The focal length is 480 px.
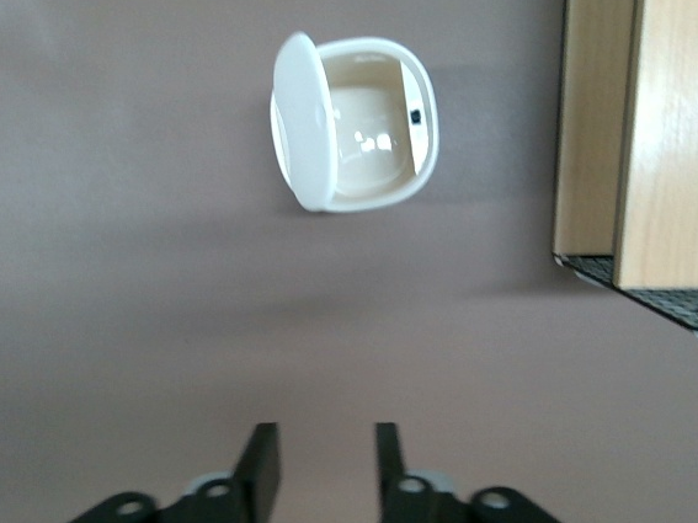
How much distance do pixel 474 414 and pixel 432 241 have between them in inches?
8.36

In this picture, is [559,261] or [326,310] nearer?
[559,261]

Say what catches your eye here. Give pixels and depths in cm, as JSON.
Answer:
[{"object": "wooden box", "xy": [655, 124], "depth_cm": 33.0}]

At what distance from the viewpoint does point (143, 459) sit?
0.604 metres

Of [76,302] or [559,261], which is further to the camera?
[76,302]

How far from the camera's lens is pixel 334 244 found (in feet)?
1.749

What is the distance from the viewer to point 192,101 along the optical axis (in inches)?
20.45

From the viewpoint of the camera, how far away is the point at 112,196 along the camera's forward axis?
546mm

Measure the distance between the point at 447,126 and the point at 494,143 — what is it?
0.172ft

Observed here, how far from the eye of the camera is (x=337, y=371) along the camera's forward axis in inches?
22.01

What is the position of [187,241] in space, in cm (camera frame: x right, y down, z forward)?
(-18.5, -2.2, 54.8)

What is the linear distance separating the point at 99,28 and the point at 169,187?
0.180 metres

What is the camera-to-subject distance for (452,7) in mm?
479

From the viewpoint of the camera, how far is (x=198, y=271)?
553mm

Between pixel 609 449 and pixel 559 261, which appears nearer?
pixel 559 261

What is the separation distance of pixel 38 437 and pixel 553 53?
2.499 feet

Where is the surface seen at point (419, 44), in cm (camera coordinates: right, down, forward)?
(7.2, -22.2, 48.8)

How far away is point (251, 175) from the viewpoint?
1.732 ft
